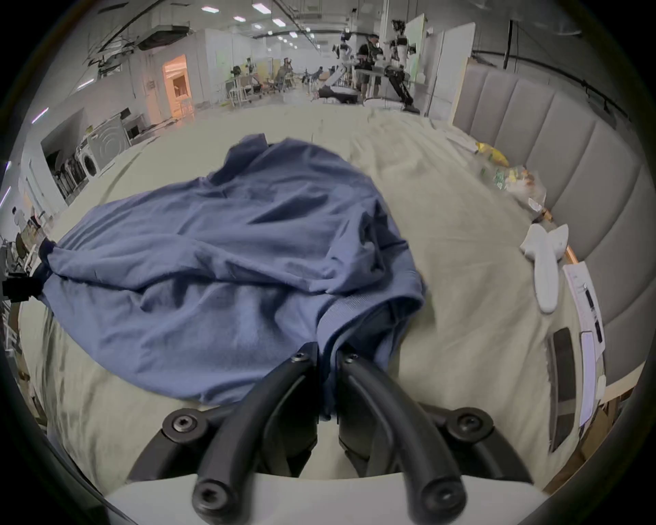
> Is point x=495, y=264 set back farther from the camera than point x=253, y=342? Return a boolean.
True
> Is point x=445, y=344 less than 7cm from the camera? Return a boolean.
False
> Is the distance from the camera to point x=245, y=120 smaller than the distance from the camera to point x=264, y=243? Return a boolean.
False
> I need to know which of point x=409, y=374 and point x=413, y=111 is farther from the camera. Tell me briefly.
Point x=413, y=111, I'd say.
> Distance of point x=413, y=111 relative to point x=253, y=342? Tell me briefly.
Roughly 270.2cm in a straight line.
